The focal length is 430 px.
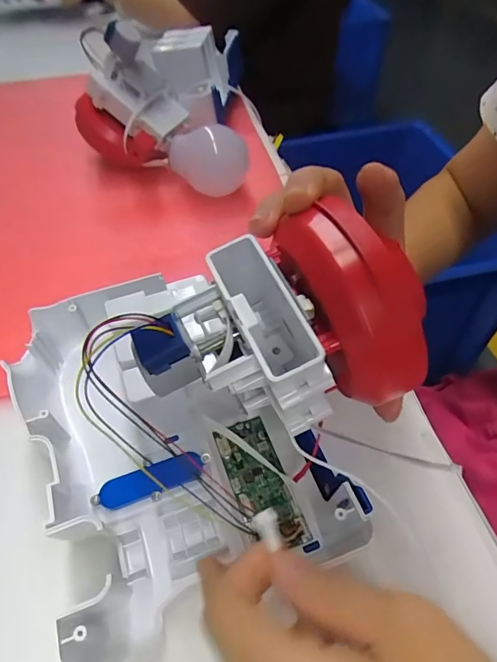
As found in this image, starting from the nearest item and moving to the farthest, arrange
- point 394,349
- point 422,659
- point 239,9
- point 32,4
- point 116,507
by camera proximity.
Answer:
point 422,659, point 394,349, point 116,507, point 239,9, point 32,4

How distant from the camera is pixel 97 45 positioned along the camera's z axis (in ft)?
1.294

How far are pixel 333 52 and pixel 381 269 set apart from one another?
1161 mm

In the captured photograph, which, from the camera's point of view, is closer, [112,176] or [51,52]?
[112,176]

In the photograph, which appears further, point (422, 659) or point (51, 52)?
point (51, 52)

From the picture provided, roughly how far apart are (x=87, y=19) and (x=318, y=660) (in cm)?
109.4

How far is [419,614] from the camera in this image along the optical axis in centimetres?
12.6

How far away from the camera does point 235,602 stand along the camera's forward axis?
0.458 ft

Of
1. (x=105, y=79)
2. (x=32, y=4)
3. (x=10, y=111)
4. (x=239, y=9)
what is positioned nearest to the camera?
(x=105, y=79)

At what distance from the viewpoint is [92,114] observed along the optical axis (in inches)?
16.04

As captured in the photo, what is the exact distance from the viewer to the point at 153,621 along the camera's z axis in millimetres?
197

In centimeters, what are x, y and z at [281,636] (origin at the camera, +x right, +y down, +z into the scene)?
(0.9, 8.6, 12.3)

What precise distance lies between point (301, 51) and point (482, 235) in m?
0.826

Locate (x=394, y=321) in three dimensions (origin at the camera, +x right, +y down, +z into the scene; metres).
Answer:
(0.053, -0.003, 0.158)

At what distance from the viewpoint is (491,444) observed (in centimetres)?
35.5

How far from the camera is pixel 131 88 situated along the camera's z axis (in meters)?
0.403

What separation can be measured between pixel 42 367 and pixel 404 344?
20.8cm

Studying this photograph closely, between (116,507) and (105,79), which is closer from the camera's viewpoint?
(116,507)

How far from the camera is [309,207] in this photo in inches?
6.41

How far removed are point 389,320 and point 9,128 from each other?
51.7cm

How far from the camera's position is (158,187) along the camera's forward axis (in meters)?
0.420

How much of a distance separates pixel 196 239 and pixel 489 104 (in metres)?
0.227

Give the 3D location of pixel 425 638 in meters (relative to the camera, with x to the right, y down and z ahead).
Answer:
(0.048, 0.084, 0.120)
